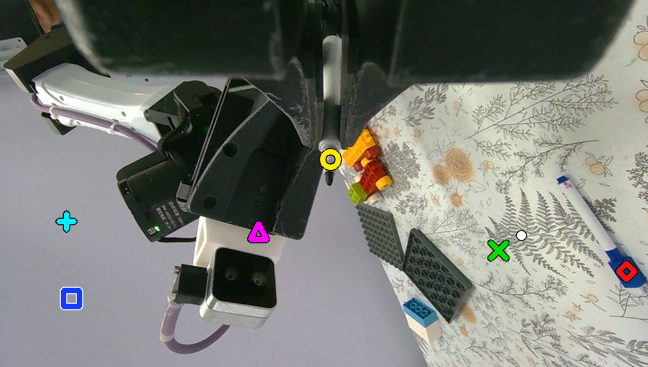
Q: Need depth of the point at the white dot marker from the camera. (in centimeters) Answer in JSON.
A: {"value_cm": 36.5}
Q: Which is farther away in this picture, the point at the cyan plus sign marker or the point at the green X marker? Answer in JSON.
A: {"value": "point at the cyan plus sign marker"}
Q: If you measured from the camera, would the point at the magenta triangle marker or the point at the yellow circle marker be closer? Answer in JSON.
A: {"value": "point at the yellow circle marker"}
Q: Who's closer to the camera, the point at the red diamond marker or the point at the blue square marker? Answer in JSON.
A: {"value": "point at the red diamond marker"}
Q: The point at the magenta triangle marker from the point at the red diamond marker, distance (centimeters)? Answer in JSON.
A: {"value_cm": 30.3}
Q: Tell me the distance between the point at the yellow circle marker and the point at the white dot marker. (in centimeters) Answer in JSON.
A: {"value_cm": 33.1}
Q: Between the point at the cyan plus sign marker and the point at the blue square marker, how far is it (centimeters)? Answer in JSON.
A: {"value_cm": 15.0}
